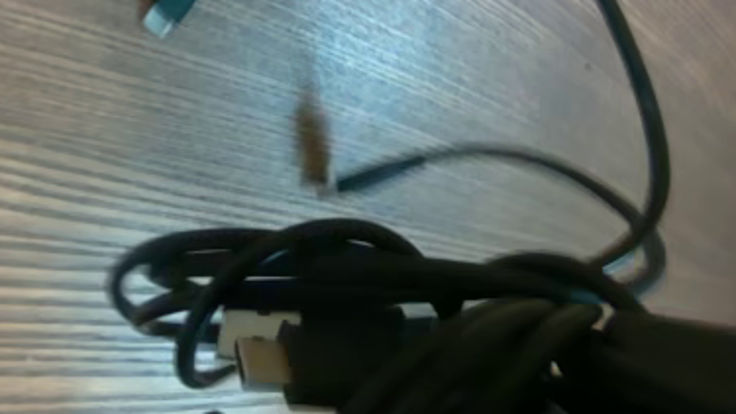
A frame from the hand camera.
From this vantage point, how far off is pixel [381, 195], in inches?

11.7 inches

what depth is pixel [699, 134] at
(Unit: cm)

45.6 centimeters

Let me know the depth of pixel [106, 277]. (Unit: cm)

22.7 centimeters

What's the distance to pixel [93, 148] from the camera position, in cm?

19.8 centimeters

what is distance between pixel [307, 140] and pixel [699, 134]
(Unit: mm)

320 millimeters

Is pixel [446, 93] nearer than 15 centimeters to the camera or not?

nope

